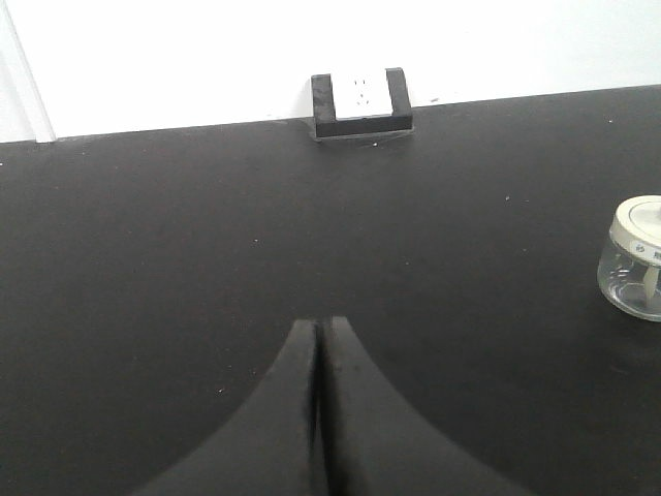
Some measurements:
find the forward offset of the jar from the fingertips along the gripper's pointing direction
Give it in metres. A rough figure will do. Number only. 0.26
